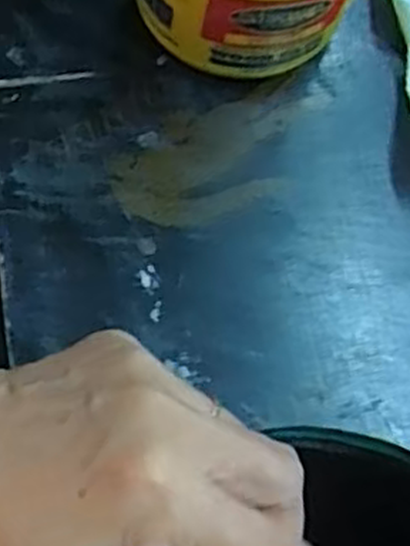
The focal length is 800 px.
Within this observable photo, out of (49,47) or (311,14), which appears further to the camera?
(49,47)

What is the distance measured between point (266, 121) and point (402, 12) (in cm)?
7.9

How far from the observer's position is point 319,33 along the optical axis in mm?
346

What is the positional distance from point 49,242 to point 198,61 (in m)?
0.103

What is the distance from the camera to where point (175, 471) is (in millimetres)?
209

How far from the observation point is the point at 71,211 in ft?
1.094

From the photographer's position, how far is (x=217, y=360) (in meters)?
0.323

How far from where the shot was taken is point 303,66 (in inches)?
14.78

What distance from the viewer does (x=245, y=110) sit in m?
0.364

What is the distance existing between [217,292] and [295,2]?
0.381 ft

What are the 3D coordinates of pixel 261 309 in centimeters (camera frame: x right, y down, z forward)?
(2.2, 1.5, 33.0)

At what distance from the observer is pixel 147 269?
33.0cm

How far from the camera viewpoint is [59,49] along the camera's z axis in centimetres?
36.4

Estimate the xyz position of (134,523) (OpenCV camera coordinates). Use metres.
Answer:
(-0.019, 0.066, 0.209)

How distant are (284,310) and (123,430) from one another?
134 mm

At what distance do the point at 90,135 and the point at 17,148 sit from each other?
0.032 meters

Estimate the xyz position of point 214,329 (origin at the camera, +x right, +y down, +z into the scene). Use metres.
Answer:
(0.003, 0.023, 0.325)

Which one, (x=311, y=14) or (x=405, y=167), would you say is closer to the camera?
(x=311, y=14)

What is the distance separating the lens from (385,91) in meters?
0.376

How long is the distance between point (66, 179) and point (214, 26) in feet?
0.284

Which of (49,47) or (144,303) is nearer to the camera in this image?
(144,303)
